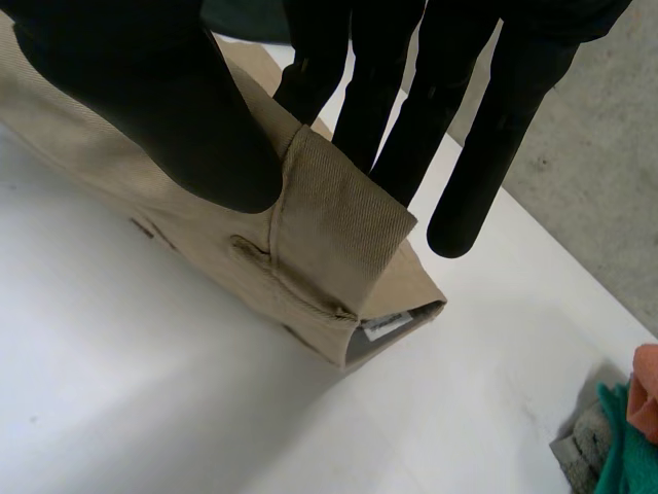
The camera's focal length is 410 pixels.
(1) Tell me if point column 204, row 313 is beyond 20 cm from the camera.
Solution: yes
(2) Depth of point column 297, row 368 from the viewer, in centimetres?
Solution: Around 30.9 cm.
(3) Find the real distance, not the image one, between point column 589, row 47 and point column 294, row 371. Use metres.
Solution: Just about 0.620 m.
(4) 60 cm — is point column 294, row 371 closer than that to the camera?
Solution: yes
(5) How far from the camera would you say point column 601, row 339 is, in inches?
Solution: I'd estimate 21.5 in.
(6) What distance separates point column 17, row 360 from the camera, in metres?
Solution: Point column 17, row 360 sits about 0.234 m away.
